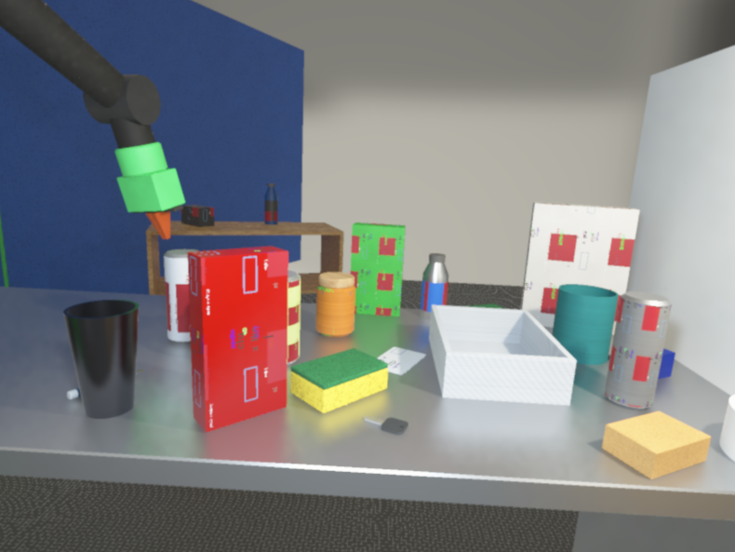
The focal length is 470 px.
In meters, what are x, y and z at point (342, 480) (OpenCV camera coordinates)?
(-0.022, 0.186, 0.429)

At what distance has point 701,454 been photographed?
0.457 meters

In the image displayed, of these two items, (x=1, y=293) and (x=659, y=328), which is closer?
(x=659, y=328)

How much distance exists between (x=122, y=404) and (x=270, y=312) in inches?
7.22

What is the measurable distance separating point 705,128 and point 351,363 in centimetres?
61.7

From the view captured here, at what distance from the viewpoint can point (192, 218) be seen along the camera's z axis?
178.3 centimetres

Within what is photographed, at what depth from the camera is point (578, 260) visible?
82.4cm

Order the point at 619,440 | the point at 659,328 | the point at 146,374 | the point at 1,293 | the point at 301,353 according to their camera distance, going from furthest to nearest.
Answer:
the point at 1,293 → the point at 301,353 → the point at 146,374 → the point at 659,328 → the point at 619,440

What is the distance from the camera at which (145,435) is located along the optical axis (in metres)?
0.464

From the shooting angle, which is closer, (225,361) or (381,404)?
(225,361)

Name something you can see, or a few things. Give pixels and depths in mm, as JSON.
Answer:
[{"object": "box", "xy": [378, 267], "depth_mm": 865}, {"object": "cup", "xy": [104, 355], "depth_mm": 470}, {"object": "key", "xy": [390, 424], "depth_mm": 498}]

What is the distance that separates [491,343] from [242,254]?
452mm

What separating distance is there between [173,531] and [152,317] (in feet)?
3.500

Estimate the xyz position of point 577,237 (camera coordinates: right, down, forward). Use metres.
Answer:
(0.364, -0.066, 0.818)

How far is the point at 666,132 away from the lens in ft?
2.574

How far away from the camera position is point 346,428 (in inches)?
19.39

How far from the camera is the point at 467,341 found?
0.760 meters

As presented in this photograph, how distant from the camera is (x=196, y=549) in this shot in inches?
57.40
